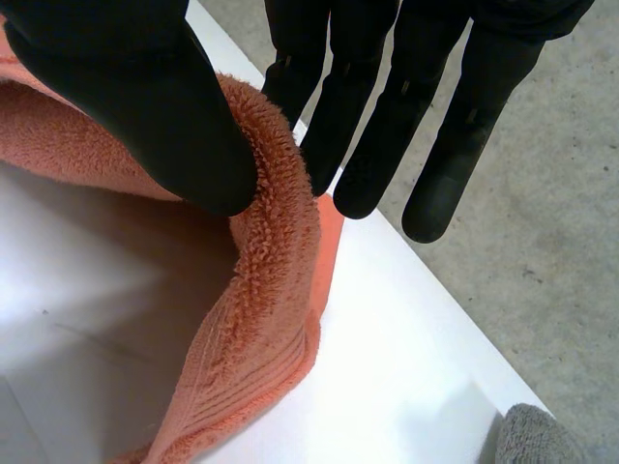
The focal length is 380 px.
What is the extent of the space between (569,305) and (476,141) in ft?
1.704

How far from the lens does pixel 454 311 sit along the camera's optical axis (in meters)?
0.506

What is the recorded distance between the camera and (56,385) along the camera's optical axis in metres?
0.151

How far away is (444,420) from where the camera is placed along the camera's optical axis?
0.315 metres

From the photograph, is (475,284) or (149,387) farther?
(475,284)

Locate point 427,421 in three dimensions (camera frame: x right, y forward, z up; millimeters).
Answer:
(96, 299, -153)

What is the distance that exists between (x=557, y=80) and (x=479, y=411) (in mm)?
410

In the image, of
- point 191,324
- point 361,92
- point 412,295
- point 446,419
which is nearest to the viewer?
point 361,92

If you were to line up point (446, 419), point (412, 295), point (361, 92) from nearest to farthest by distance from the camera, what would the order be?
point (361, 92) < point (446, 419) < point (412, 295)

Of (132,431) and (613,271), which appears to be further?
(613,271)

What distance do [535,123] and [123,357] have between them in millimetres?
542

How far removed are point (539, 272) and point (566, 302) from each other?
0.052 meters

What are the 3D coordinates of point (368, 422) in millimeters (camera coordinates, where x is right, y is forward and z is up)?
(42, 254, -130)

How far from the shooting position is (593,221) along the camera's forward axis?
0.490 m

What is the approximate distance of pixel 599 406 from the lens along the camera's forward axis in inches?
20.25

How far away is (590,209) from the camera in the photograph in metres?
0.490

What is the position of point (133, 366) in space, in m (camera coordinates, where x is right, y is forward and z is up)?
(-0.079, 0.173, -0.063)

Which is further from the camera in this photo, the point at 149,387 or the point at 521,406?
the point at 521,406

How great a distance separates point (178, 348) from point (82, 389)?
0.150ft

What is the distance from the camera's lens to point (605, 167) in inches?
18.72

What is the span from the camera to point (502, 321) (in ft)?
1.830

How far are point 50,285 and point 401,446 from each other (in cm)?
23.8

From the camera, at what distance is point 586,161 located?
0.482 meters
